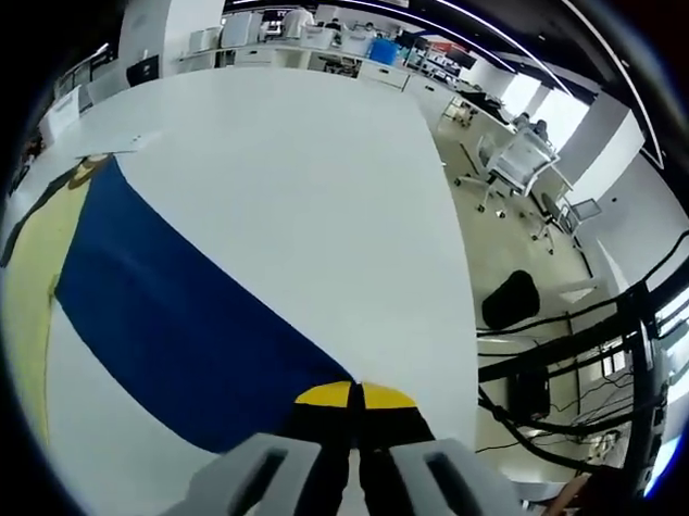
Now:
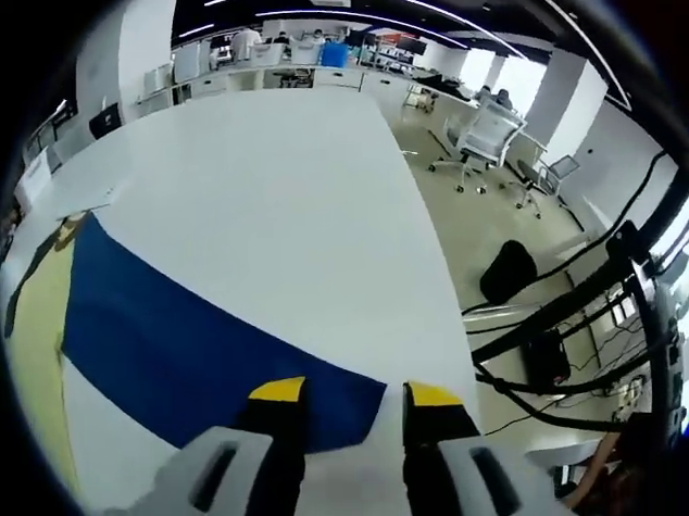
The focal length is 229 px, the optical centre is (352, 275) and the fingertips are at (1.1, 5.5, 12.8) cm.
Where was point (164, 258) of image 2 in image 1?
[182, 217]
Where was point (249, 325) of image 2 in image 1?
[259, 302]
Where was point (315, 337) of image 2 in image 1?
[325, 329]
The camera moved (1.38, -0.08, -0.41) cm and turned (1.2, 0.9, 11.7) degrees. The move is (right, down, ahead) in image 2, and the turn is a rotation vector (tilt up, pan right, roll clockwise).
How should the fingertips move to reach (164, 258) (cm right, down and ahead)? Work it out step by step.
In image 1: (182, 217)
Lens distortion: too large to triangulate
Depth ≈ 15.0 cm
Right of the camera ≈ -16.4 cm
Down from the camera ≈ -1.5 cm
From the fingertips = (right, down, depth) − fingertips = (-16.4, -1.5, 15.0) − (1.1, 5.5, 12.8) = (-17.5, -7.0, 2.2) cm
Between the fingers? no
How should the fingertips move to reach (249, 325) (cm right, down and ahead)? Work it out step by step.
In image 1: (259, 302)
Lens distortion: too large to triangulate
Depth ≈ 13.6 cm
Right of the camera ≈ -6.7 cm
Down from the camera ≈ 3.3 cm
From the fingertips = (right, down, depth) − fingertips = (-6.7, 3.3, 13.6) − (1.1, 5.5, 12.8) = (-7.8, -2.2, 0.8) cm
Between the fingers? no
